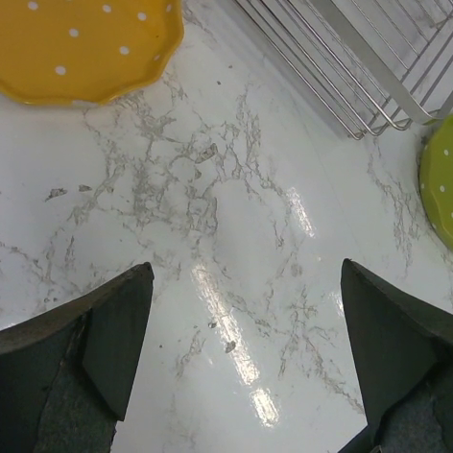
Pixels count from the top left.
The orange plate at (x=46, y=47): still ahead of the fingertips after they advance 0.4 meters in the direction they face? no
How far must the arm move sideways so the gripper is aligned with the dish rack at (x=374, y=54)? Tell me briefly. Should be 0.097 meters to the right.
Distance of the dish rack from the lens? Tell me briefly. Close to 0.282 meters.
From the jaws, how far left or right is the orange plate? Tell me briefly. Best guess: 0.151 meters to the left.
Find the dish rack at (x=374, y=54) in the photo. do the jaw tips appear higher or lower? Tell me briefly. The jaw tips are lower in the photo.
